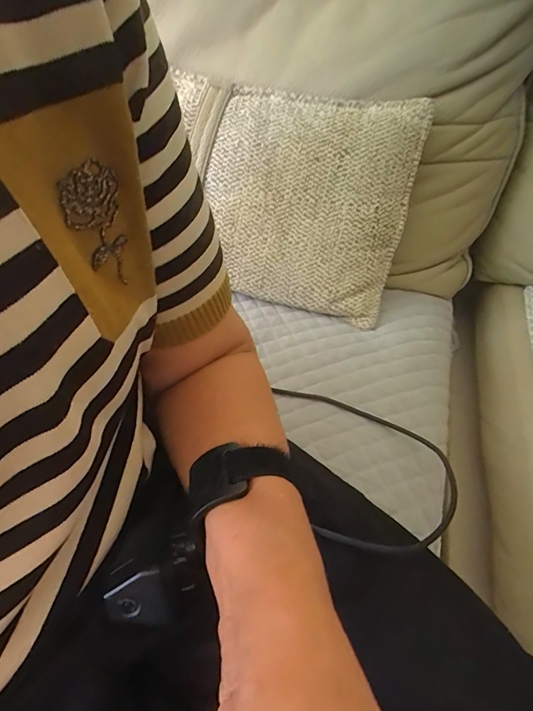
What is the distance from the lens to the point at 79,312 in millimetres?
156

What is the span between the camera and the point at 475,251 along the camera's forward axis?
64.3cm

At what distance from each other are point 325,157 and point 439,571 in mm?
481

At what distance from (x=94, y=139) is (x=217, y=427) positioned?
146 millimetres

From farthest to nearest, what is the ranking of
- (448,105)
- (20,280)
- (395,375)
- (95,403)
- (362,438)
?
(448,105)
(395,375)
(362,438)
(95,403)
(20,280)

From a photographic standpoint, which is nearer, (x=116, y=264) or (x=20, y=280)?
(x=20, y=280)

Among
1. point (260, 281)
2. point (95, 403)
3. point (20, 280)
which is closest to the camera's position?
point (20, 280)

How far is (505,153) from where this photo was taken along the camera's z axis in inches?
22.86

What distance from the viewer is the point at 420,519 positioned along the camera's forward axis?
1.210 feet

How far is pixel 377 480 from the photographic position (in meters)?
0.382

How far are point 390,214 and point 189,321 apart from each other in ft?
1.316

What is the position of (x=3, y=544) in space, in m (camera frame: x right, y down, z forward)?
(-0.105, 0.076, 0.157)

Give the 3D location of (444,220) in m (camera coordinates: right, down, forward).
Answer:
(0.279, -0.211, 0.615)

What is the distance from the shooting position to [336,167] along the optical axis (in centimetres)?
51.6

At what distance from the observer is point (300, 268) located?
1.773 feet

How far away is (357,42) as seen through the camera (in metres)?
0.536

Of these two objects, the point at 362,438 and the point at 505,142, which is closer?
the point at 362,438

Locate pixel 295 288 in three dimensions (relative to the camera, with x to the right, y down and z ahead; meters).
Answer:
(0.041, -0.094, 0.548)

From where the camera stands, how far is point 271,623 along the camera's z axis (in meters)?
0.122

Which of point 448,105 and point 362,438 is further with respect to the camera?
point 448,105

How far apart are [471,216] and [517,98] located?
6.16 inches

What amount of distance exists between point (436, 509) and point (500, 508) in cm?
12.8

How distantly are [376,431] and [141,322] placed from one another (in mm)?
297
